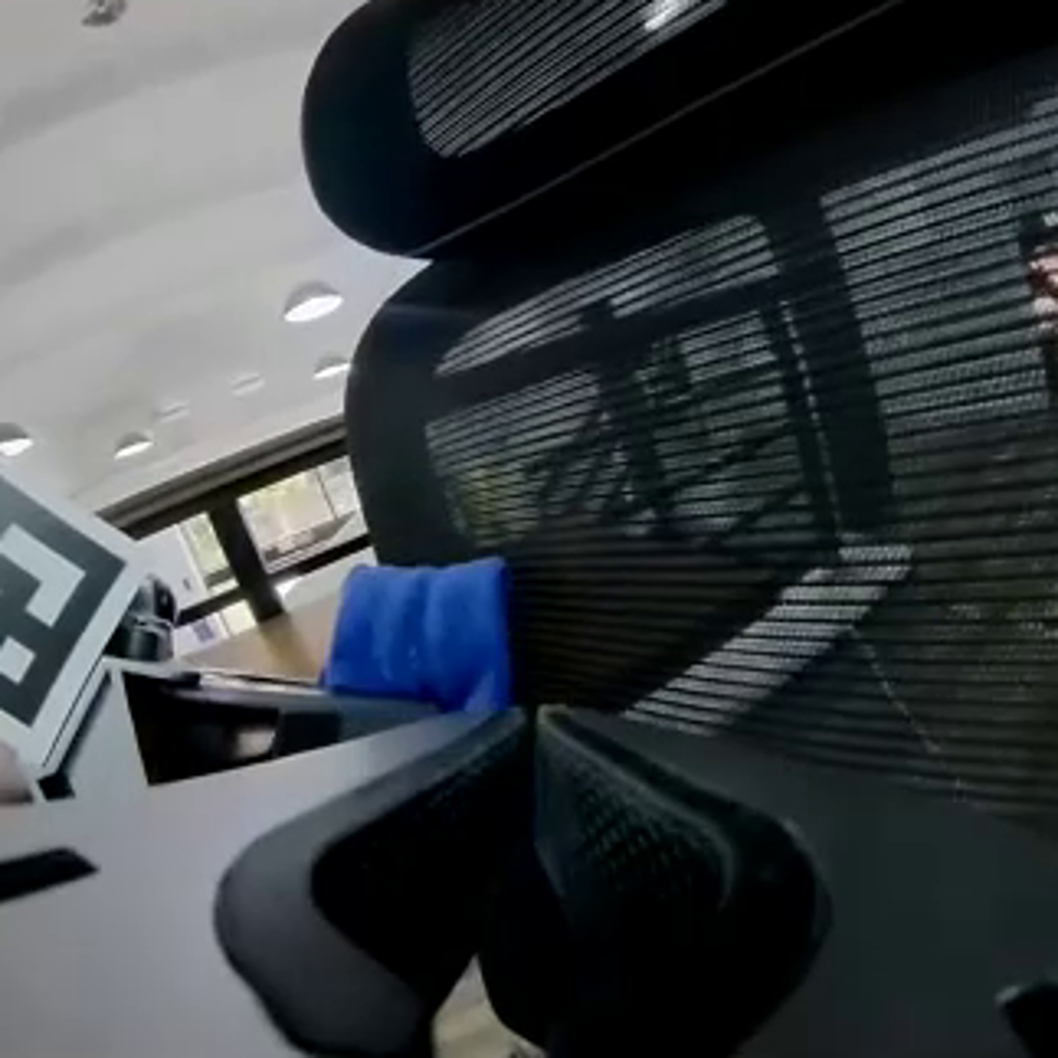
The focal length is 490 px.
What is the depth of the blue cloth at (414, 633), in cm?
19.8
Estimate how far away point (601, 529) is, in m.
0.18
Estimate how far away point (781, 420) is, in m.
0.13
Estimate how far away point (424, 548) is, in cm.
24.3
